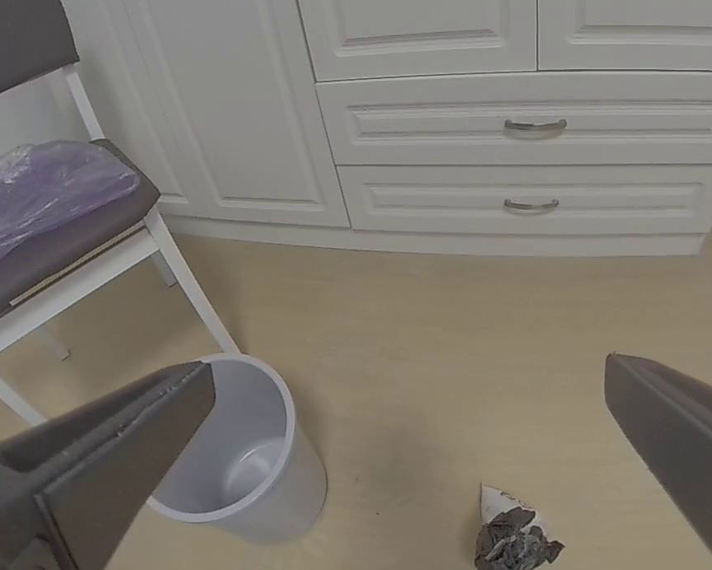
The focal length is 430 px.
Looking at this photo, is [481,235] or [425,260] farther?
[425,260]

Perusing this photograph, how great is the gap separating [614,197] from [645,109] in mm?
197

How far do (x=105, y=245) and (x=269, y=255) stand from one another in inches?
21.36

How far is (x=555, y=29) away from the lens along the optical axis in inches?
20.80

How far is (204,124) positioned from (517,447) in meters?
0.87

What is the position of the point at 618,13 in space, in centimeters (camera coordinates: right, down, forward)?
(40.0, -38.7, 47.7)

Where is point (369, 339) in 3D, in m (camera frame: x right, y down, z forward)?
(0.026, 0.110, 0.877)

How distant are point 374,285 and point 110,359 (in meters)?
0.64

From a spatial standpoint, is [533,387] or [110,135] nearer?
[533,387]

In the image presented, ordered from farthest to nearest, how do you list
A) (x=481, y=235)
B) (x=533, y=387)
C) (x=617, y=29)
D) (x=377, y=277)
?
(x=377, y=277) > (x=481, y=235) > (x=533, y=387) > (x=617, y=29)

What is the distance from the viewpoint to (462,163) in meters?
0.77

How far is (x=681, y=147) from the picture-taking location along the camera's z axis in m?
0.60

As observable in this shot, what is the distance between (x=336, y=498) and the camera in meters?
0.68

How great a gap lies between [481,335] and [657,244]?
1.426ft

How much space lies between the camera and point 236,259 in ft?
3.67

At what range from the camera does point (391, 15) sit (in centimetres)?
58.7

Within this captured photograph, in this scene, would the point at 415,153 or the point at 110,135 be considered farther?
the point at 110,135

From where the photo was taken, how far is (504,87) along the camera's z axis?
0.62 metres

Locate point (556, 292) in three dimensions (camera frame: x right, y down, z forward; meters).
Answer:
(0.414, 0.031, 0.846)

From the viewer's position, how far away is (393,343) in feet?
2.82

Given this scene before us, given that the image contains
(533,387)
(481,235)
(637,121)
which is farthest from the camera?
(481,235)

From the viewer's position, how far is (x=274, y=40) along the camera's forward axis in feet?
2.22

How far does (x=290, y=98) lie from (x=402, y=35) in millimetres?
261
